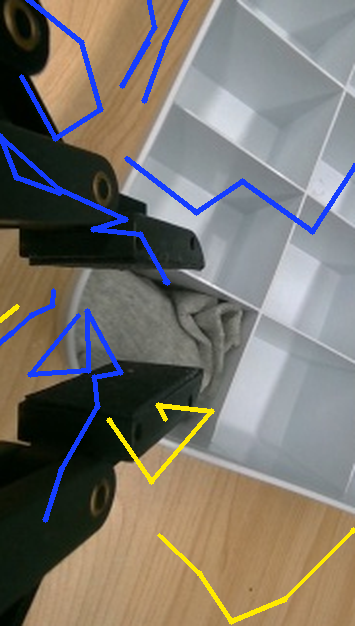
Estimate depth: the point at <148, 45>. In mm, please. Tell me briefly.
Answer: Close to 222mm.
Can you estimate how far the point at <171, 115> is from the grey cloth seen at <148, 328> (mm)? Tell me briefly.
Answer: Approximately 92mm.
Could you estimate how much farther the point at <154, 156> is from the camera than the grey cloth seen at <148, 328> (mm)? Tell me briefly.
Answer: By about 39mm.
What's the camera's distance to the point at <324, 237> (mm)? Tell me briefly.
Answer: Roughly 229mm.
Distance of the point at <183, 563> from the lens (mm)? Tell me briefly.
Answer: Roughly 236mm.
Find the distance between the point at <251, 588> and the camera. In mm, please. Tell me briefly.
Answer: Maybe 252mm.
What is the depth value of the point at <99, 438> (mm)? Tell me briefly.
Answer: Roughly 75mm.
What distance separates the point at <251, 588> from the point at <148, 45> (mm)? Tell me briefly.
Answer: Best guess: 313mm.
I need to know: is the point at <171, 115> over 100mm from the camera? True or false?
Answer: True
